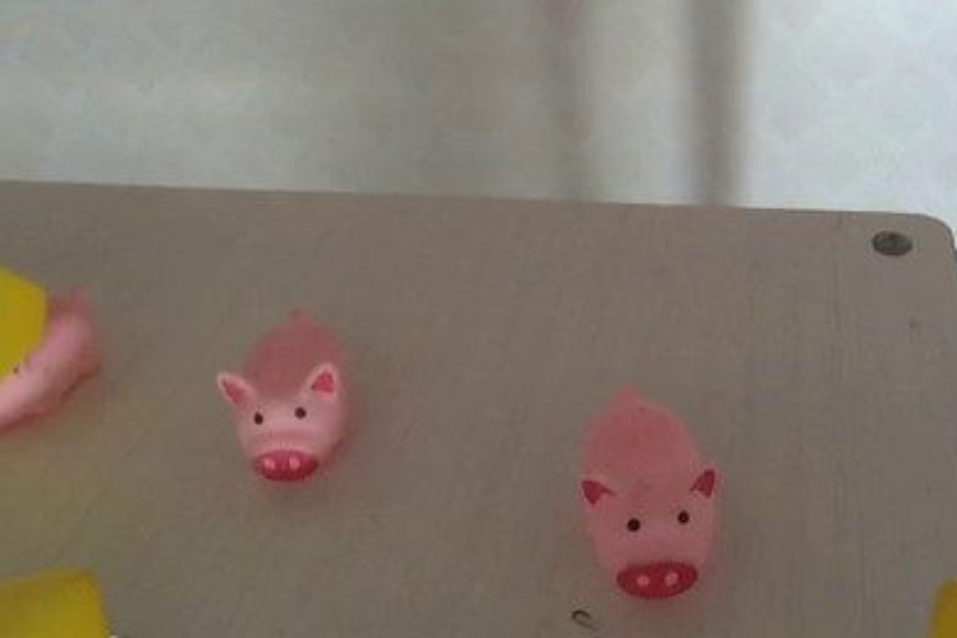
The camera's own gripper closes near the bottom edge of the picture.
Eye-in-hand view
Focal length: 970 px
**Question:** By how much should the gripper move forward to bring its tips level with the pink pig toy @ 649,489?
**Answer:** 105 mm.

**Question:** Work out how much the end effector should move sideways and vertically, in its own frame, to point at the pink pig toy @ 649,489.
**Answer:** 29 mm to the right; 67 mm down.

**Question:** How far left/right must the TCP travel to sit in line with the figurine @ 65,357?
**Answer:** 141 mm to the left.

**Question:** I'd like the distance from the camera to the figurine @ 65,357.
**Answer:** 300 mm.

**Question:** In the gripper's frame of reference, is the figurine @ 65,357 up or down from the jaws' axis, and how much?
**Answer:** 83 mm down.

